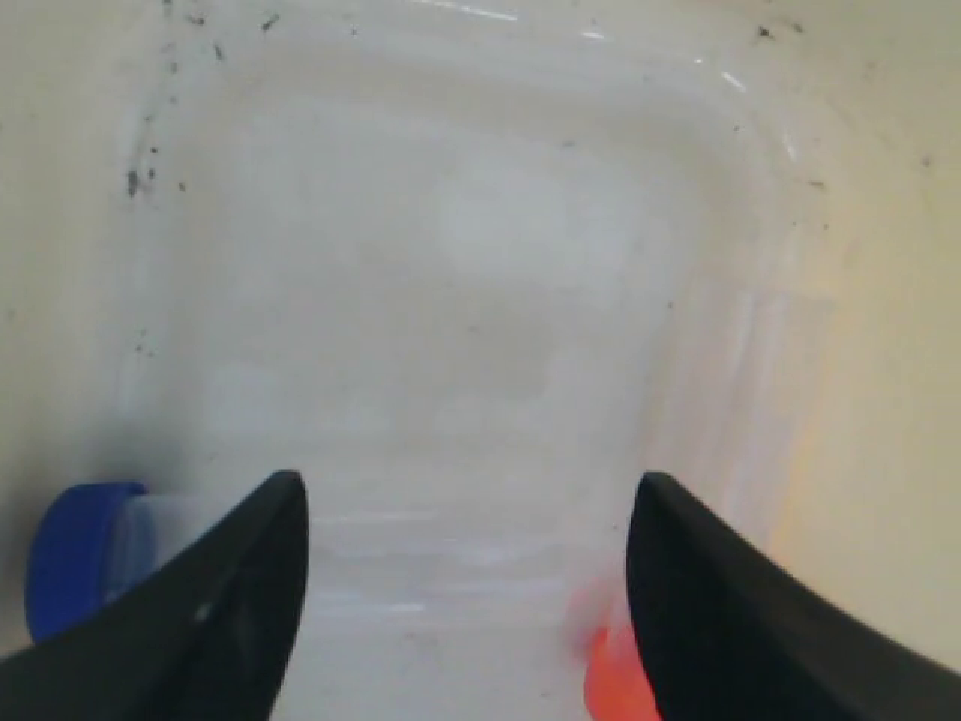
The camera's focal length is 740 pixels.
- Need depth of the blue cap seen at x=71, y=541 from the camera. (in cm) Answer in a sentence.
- The blue cap seen at x=71, y=541 sits about 13.8 cm away.
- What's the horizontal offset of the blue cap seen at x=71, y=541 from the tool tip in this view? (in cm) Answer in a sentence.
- It comes to 7.4 cm left.
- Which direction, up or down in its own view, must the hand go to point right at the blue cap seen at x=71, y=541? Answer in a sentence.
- The answer is down.
